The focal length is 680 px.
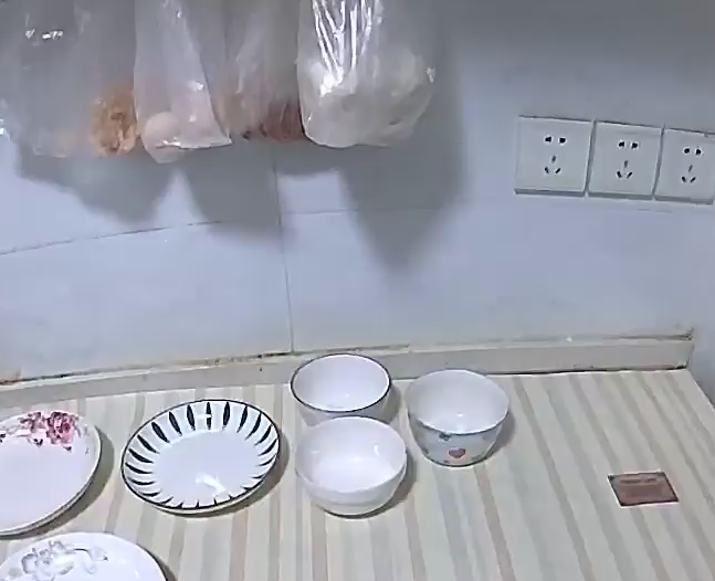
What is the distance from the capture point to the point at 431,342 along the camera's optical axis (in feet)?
2.85

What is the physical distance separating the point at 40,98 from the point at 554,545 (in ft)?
2.18

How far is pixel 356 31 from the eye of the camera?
54.5 centimetres

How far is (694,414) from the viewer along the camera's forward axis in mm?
813

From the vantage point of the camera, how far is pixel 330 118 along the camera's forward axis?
0.56 m

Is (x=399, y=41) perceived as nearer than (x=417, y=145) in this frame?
Yes

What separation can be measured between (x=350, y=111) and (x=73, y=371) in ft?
1.73

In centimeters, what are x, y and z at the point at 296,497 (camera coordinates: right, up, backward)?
(-6.4, -21.7, -69.4)

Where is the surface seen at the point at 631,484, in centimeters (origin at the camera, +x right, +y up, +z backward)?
(31.1, -20.2, -70.3)

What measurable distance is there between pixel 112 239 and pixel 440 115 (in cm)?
39.2

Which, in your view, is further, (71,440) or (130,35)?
(71,440)

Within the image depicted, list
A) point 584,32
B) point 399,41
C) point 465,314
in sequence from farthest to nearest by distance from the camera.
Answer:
point 465,314 > point 584,32 > point 399,41

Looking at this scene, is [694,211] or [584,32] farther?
[694,211]

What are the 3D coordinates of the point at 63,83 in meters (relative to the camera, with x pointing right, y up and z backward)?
(-0.268, 0.211, -0.590)

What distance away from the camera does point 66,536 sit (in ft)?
2.04

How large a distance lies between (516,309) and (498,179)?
17.9cm

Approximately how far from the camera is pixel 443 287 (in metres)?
0.83

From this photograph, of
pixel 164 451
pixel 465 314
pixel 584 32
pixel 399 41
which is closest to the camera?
pixel 399 41

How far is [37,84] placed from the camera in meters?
0.58

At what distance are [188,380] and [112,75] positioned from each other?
16.24 inches

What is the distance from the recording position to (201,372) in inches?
33.57

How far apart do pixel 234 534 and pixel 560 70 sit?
1.979 feet

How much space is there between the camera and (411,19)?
568mm
